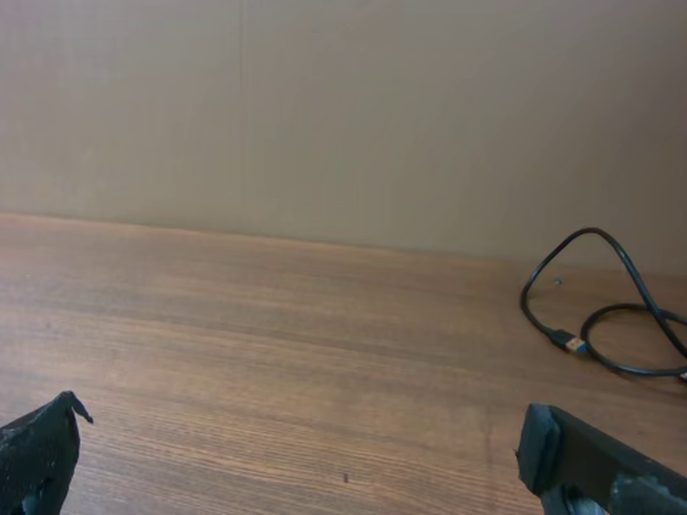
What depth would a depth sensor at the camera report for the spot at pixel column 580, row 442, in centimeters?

8

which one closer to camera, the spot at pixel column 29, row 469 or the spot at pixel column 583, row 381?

spot at pixel column 29, row 469

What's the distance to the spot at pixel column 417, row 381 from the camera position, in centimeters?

39

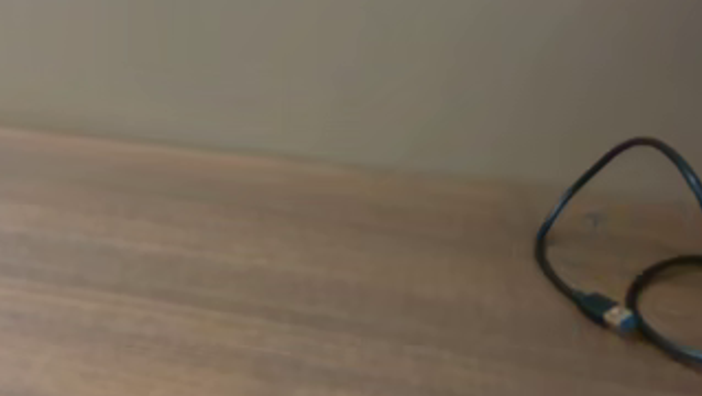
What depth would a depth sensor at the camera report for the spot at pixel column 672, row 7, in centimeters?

58

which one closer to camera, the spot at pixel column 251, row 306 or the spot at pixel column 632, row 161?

spot at pixel column 251, row 306

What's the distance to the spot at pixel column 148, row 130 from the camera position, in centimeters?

63

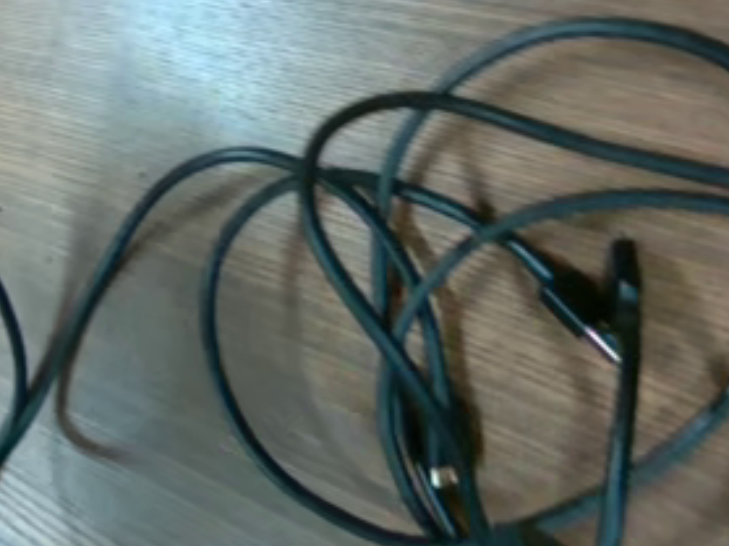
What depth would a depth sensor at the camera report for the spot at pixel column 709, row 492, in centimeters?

27

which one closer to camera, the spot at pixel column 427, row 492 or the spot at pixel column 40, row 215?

spot at pixel column 427, row 492

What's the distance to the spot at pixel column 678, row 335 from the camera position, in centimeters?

27

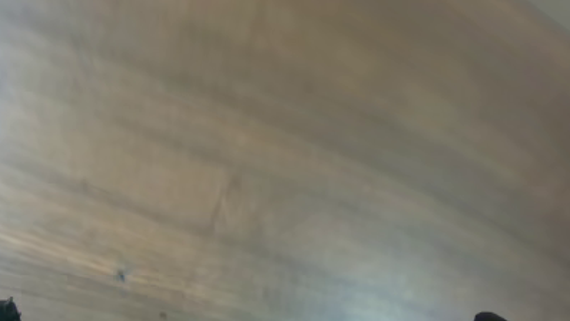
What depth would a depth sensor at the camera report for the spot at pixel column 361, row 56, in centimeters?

40

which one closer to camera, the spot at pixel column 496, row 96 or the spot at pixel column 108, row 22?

spot at pixel column 108, row 22

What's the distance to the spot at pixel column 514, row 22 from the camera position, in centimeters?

50

